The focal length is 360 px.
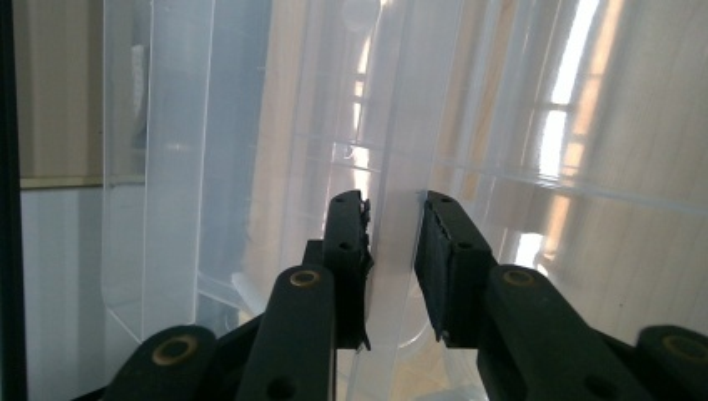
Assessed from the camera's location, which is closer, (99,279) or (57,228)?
(57,228)

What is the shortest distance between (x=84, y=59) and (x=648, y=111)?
1.30 meters

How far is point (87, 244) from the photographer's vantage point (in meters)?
1.12

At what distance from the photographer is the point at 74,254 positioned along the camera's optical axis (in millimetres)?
1097

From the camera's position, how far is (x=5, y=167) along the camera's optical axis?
703 millimetres

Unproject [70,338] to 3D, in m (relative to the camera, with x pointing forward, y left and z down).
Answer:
(1.148, 0.906, 0.443)

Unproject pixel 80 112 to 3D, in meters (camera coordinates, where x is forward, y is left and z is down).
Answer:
(1.049, 0.799, -0.253)

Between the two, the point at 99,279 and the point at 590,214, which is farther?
the point at 99,279

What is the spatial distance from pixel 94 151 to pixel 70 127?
0.287ft

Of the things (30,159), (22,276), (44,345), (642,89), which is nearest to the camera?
(642,89)

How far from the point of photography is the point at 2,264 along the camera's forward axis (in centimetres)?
73.2

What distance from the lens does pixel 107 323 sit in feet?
4.02

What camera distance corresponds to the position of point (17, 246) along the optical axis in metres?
0.74

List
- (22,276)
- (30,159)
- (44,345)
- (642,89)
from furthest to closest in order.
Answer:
(44,345) → (30,159) → (22,276) → (642,89)

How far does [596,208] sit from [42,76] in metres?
1.28

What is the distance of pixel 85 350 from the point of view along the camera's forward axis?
1.19 metres

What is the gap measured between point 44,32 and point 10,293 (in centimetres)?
67.5

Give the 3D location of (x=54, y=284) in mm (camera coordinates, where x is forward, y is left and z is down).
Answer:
(1077, 900, 255)

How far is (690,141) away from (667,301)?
91 millimetres

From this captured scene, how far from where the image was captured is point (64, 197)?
1.04 m

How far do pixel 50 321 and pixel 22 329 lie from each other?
0.38m

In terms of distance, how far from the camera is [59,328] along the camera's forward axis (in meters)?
1.12

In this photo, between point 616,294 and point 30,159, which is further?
point 30,159
